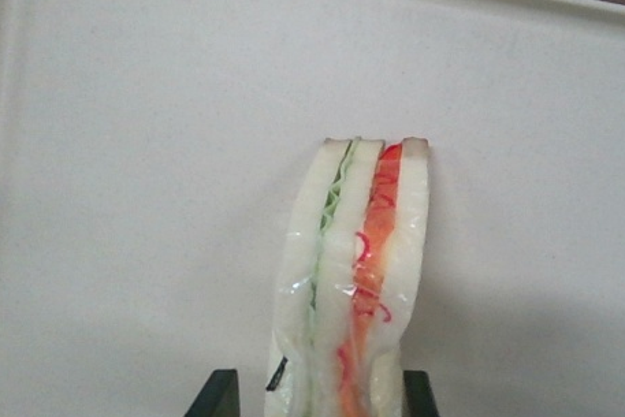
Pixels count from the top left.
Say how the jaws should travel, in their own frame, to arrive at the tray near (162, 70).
77 mm left / 108 mm up / 93 mm forward
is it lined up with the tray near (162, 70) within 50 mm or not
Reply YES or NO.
NO
